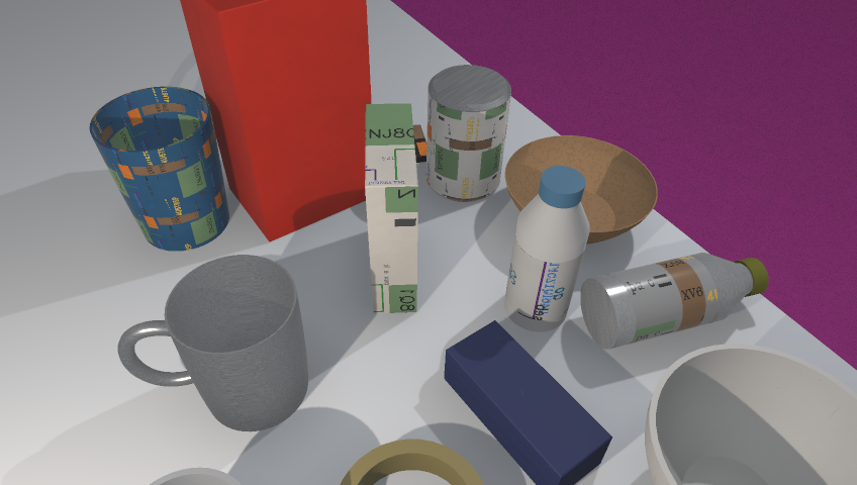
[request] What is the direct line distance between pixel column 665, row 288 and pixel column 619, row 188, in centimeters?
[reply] 15.7 centimeters.
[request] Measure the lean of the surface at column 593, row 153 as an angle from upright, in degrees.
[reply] 29°.
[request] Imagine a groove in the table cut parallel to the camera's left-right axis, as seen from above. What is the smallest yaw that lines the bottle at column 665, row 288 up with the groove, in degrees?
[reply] 17°.
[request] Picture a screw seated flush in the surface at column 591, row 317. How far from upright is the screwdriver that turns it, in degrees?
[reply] 90°.
